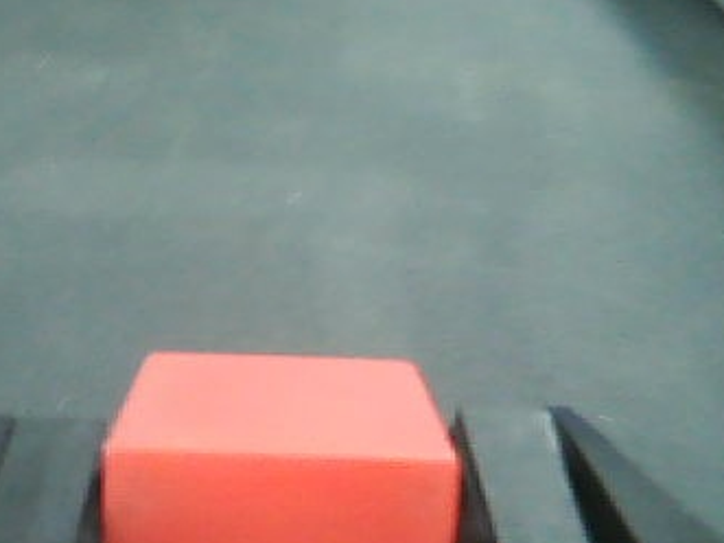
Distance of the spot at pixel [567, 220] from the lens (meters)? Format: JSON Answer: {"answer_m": 0.705}
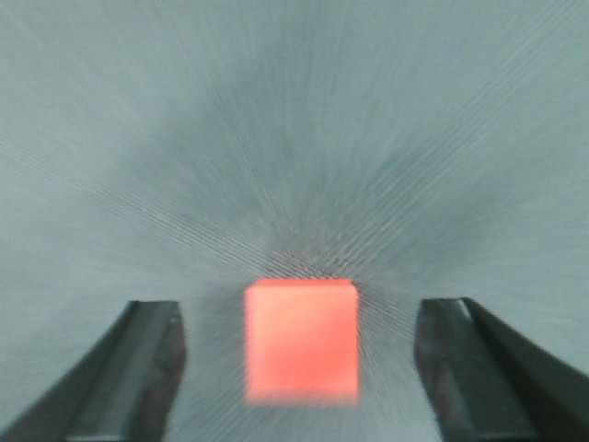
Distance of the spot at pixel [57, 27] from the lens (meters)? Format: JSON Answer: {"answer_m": 0.219}
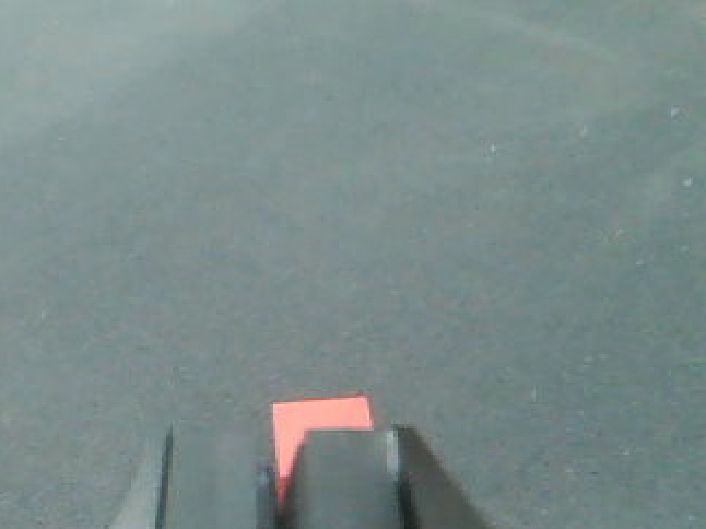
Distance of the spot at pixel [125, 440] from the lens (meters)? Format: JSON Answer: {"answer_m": 0.426}
